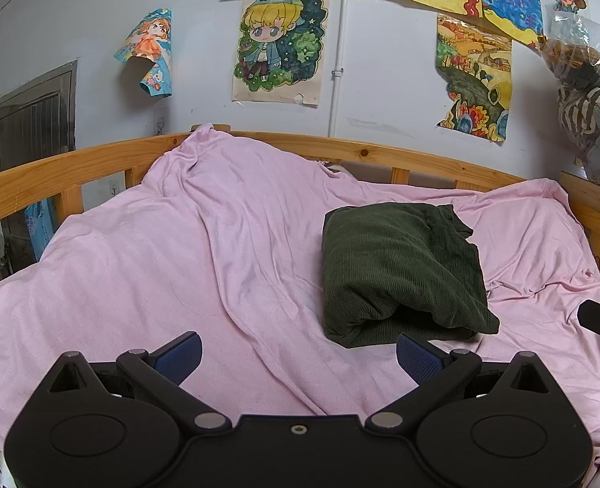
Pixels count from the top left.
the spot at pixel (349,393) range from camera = 29 cm
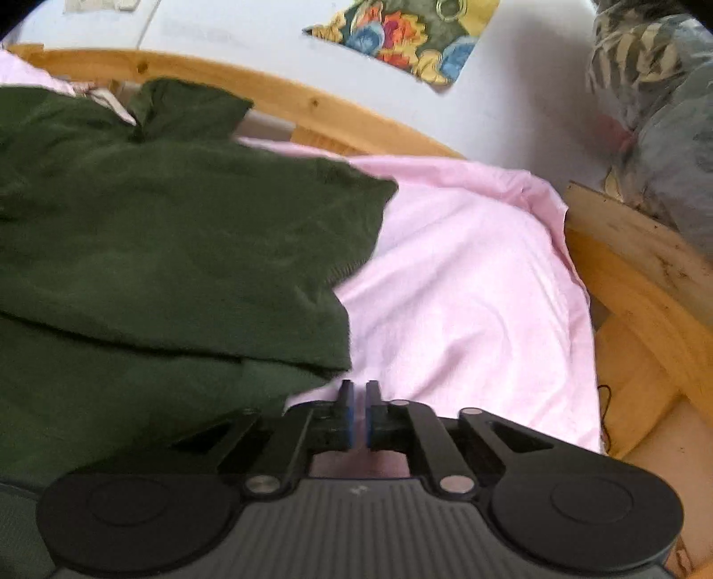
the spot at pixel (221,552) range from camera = 4 cm
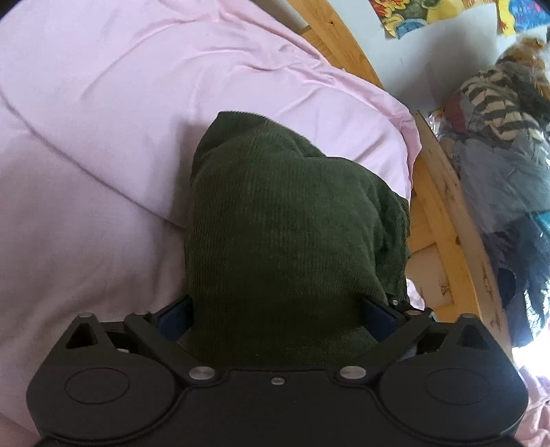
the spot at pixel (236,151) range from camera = 15 cm
